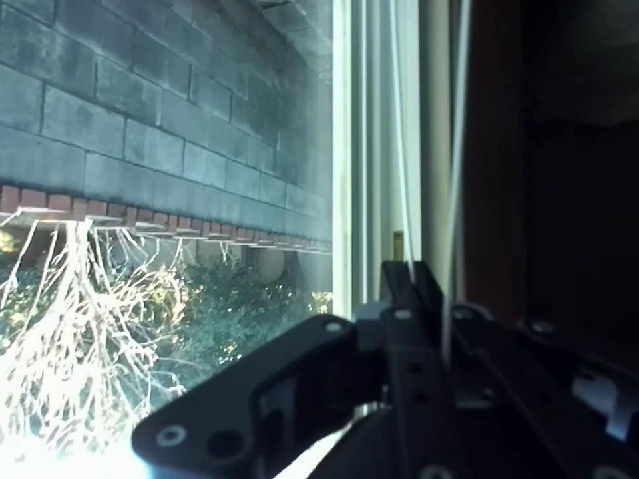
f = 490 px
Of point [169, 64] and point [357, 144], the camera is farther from point [169, 64].
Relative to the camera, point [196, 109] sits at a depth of 2.50 m.
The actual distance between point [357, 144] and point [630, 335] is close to 1.10 m.
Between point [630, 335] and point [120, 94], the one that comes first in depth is point [630, 335].
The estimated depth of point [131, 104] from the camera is 2.10 m.
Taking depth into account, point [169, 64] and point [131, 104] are 0.34 m apart.
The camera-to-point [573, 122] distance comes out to 1.22 m.
